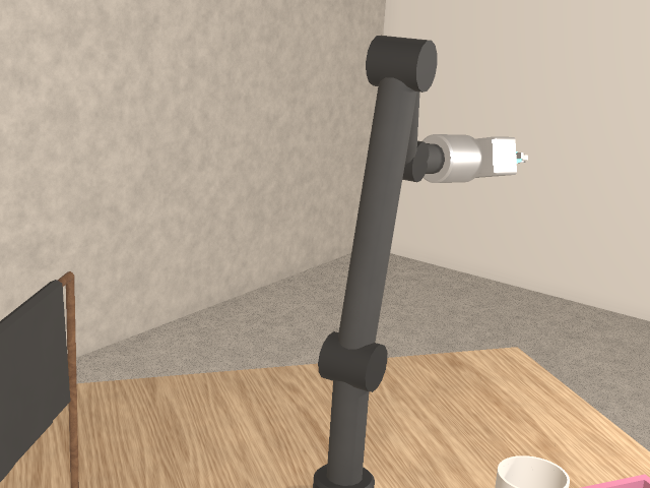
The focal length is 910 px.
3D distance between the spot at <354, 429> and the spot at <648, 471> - 44 cm.
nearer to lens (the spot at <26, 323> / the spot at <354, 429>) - The spot at <26, 323>.
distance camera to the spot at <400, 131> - 100 cm.
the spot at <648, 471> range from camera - 122 cm.
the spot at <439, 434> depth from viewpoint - 129 cm.
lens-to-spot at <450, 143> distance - 131 cm.
